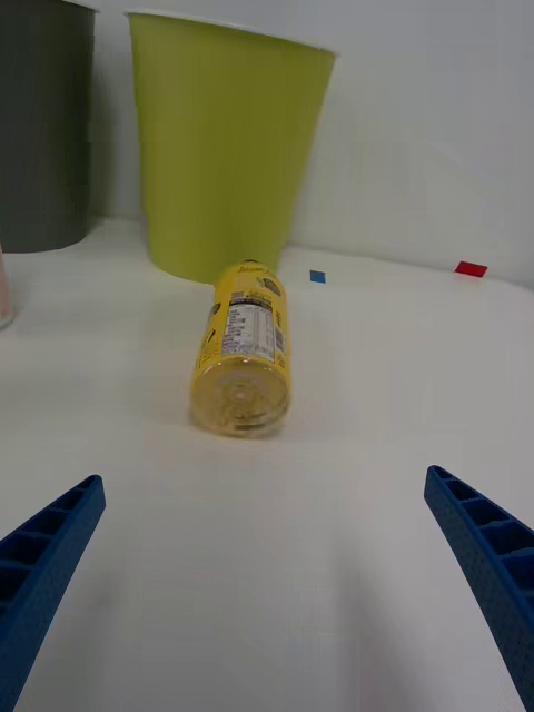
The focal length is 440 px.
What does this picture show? A wrist-camera view of a white surface with a yellow-labelled bottle lying on its side in front of a lime green bin, a dark grey bin at the left, and two blue gripper fingers in the foreground.
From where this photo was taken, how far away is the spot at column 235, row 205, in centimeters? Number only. 43.3
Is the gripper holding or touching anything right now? No, nothing between the fingers.
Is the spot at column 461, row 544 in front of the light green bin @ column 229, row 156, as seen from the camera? Yep.
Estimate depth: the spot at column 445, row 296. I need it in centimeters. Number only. 56.5
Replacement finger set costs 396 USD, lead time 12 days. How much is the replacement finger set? 396 USD
